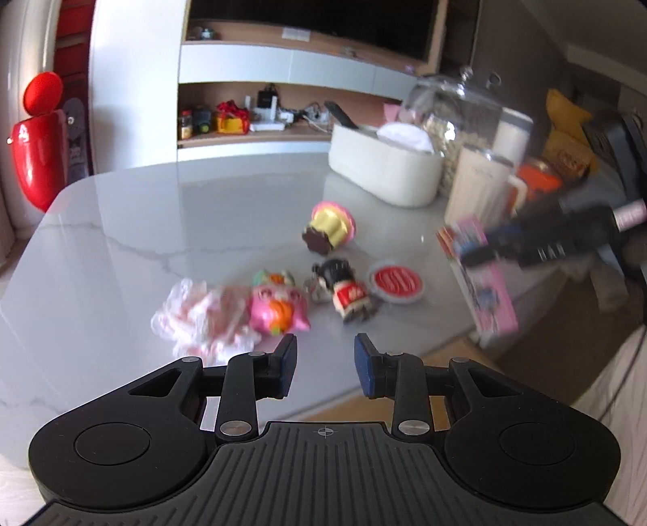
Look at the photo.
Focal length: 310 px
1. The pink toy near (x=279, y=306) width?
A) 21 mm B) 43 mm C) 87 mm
B
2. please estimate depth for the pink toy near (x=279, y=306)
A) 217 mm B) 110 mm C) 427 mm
A
